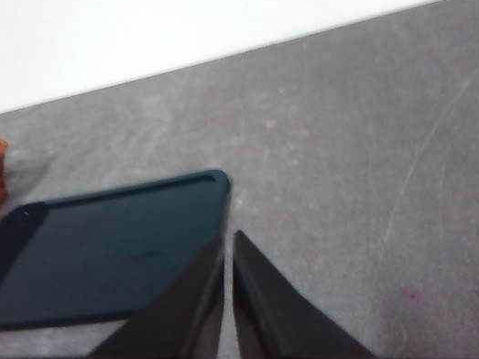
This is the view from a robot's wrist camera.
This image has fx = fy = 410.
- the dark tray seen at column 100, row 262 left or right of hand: Left
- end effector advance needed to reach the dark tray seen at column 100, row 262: 200 millimeters
